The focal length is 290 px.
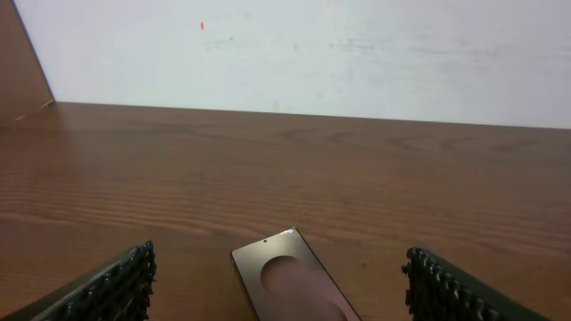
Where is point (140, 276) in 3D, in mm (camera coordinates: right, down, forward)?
(-44, 35, 86)

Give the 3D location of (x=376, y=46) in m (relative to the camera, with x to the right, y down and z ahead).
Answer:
(0.160, -0.208, 0.526)

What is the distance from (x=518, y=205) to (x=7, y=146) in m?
0.764

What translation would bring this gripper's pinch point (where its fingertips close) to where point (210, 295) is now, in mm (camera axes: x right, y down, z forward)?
(-69, 87, 164)

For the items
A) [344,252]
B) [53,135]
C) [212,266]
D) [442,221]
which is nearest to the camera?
[212,266]

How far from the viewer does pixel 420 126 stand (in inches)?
23.18

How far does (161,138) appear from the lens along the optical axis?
0.497 m

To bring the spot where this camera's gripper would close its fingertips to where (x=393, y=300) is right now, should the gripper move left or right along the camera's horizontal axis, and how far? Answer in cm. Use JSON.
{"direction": "right", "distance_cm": 9.7}

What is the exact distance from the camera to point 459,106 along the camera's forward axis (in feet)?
1.937

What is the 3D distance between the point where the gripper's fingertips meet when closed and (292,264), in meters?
0.195

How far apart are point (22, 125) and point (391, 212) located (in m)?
0.638

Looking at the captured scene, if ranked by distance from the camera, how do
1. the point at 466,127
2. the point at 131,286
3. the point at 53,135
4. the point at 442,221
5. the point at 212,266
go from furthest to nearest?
the point at 466,127
the point at 53,135
the point at 442,221
the point at 212,266
the point at 131,286

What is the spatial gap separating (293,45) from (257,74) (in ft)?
0.286

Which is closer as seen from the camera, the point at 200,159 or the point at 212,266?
the point at 212,266

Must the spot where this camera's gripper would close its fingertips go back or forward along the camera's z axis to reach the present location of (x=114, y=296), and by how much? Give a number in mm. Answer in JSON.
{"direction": "back", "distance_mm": 22}

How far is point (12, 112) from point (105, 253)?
17.22 inches

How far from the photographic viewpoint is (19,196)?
359 millimetres

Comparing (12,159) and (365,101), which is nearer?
(12,159)

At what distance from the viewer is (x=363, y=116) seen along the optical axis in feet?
1.954

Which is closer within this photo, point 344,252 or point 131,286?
point 131,286

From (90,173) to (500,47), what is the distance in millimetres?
723

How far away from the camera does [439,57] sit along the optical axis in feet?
1.763

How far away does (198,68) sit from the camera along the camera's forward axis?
0.557 meters

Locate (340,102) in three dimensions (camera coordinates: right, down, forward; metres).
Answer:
(0.105, -0.116, 0.581)

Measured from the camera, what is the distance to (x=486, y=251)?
31.6 centimetres

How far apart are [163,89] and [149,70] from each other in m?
0.043

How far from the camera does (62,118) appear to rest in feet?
1.794
